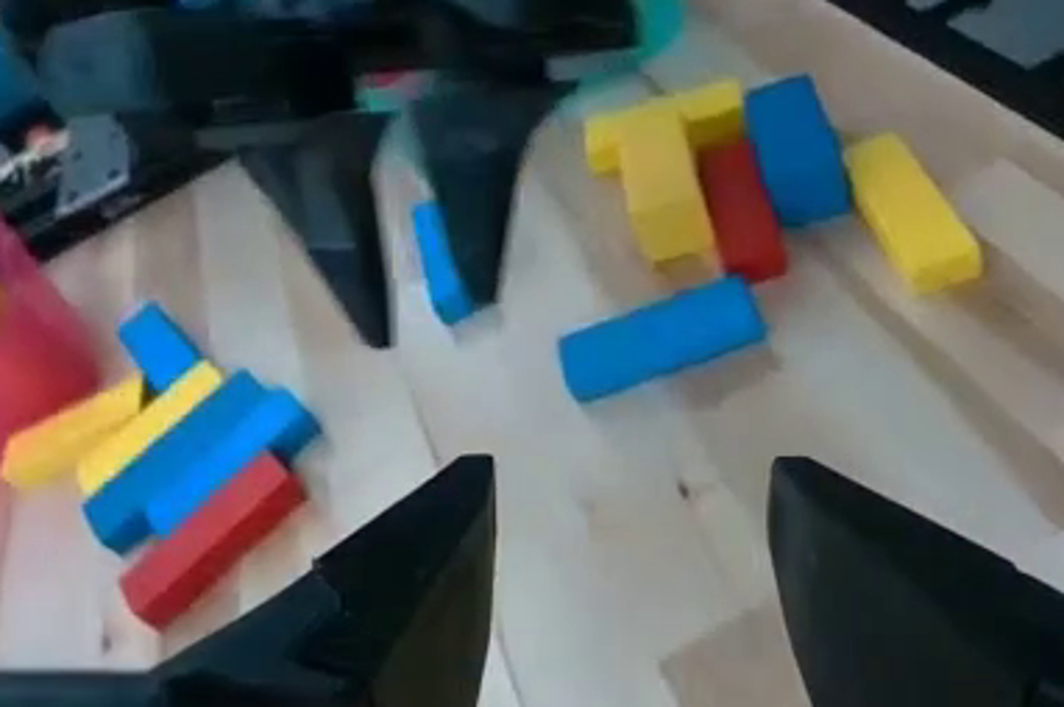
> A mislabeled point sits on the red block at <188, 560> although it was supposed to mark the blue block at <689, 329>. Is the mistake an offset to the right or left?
Left.
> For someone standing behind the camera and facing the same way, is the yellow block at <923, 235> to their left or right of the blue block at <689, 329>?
Right.
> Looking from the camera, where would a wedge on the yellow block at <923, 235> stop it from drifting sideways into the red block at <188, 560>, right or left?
Left.
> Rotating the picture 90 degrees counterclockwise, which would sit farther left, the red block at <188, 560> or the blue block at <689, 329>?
The blue block.
